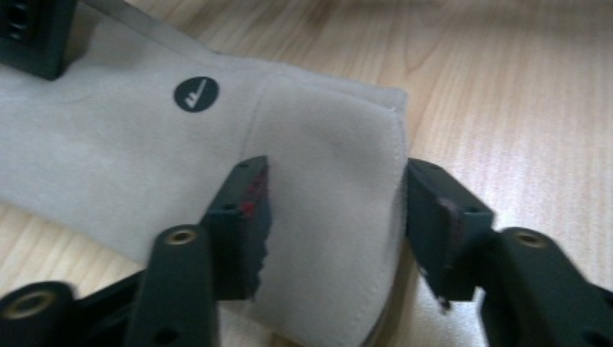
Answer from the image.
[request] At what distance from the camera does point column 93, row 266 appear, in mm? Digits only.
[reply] 103
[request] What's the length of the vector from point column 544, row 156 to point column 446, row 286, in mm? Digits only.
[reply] 78
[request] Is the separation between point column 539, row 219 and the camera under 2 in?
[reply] No.
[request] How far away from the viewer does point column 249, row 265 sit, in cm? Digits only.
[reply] 7.1
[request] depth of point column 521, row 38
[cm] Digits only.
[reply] 14.2
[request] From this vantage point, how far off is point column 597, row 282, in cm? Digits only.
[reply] 9.4
